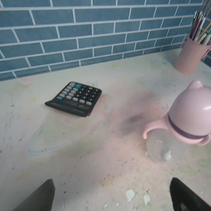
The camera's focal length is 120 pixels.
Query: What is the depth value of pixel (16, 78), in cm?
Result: 44 cm
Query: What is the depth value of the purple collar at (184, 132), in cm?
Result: 18 cm
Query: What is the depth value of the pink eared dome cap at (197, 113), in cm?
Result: 16 cm
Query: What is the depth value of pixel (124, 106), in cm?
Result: 38 cm
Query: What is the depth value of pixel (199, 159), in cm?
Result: 28 cm
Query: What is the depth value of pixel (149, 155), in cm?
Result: 27 cm
